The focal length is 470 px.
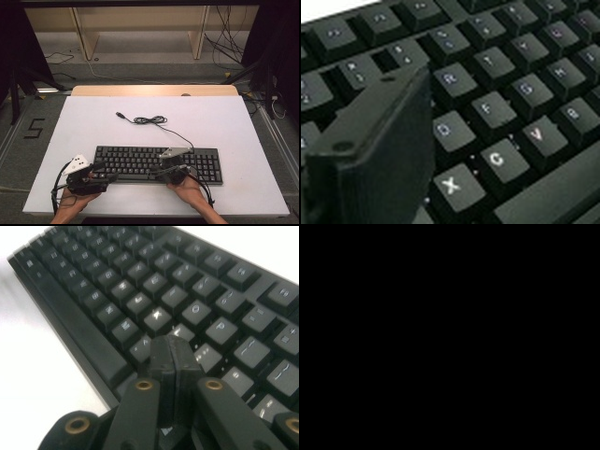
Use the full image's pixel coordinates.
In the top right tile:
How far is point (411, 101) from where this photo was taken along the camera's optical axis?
93mm

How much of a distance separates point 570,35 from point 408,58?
73mm

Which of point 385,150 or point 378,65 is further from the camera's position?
point 378,65

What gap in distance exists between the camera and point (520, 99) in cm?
17.9

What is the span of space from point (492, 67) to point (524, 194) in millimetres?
55

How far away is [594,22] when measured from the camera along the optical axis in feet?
0.687

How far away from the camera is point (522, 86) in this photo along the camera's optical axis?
18.2cm

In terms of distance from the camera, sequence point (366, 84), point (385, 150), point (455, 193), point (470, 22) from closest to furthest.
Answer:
point (385, 150) < point (455, 193) < point (366, 84) < point (470, 22)

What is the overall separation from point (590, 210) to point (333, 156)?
0.111 metres

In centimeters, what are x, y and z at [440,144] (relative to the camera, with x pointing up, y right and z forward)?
(-1.1, -0.3, 16.3)

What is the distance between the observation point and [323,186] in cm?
7.4

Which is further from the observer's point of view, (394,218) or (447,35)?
(447,35)

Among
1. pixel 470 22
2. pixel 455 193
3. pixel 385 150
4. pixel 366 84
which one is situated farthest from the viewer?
pixel 470 22

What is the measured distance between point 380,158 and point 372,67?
10.6cm

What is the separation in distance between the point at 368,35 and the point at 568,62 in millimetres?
83

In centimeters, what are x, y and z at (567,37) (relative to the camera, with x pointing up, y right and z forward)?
(3.3, 5.2, 20.2)

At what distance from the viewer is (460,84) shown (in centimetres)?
18.0

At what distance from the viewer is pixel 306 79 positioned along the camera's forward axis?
0.571ft

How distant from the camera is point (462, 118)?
17.7 centimetres

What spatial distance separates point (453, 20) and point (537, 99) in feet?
0.179

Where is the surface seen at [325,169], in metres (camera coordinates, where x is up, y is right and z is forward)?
(-0.008, -0.017, 0.073)

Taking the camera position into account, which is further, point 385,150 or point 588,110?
point 588,110

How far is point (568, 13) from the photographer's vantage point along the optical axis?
21.6 cm
